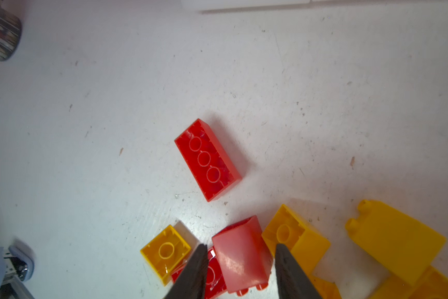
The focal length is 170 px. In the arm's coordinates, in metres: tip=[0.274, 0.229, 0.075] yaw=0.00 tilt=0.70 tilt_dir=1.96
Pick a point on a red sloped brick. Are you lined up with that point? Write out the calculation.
Red sloped brick: pixel (242, 255)
Where the gripper would land if lowered straight down: (250, 237)
Error right in the image ~ -0.006 m
Error up in the image ~ -0.012 m
Image right, in the arm's axes = (cos(yaw), sin(yaw)) = (cos(0.00), sin(0.00)) = (1.000, 0.000)
Image up, in the arm's axes = (-sin(yaw), cos(yaw)) = (0.000, 1.000)
Move = error right * image right + error up * image up = -0.006 * (1.000, 0.000) + (-0.012) * (0.000, 1.000) = (-0.006, -0.012) m
Goal = tip + move = (0.274, 0.229) + (-0.006, -0.012) = (0.268, 0.217) m
Length of the move = sqrt((-0.006)**2 + (-0.012)**2) = 0.013 m
Lined up (within 0.02 m)? 0.013 < 0.02, so yes
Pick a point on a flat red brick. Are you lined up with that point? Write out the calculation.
Flat red brick: pixel (208, 160)
Where the gripper would land if lowered straight down: (250, 237)
Error right in the image ~ -0.040 m
Error up in the image ~ 0.056 m
Image right, in the arm's axes = (cos(yaw), sin(yaw)) = (cos(0.00), sin(0.00)) = (1.000, 0.000)
Image up, in the arm's axes = (-sin(yaw), cos(yaw)) = (0.000, 1.000)
Move = error right * image right + error up * image up = -0.040 * (1.000, 0.000) + 0.056 * (0.000, 1.000) = (-0.040, 0.056) m
Goal = tip + move = (0.274, 0.229) + (-0.040, 0.056) = (0.234, 0.285) m
Length of the move = sqrt((-0.040)**2 + 0.056**2) = 0.069 m
Lined up (within 0.02 m)? 0.069 >= 0.02, so no
